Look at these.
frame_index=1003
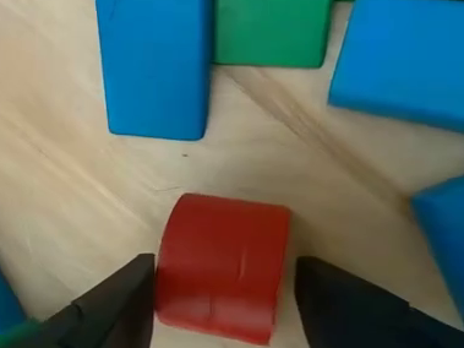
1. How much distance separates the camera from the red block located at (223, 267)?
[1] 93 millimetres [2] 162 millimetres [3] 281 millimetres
1
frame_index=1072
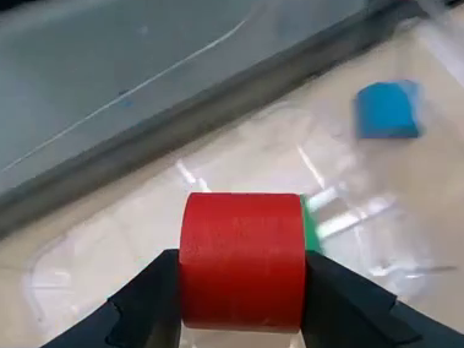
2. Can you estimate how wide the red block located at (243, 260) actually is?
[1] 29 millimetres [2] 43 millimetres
1
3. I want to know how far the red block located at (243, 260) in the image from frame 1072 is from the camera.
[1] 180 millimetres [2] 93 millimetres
2
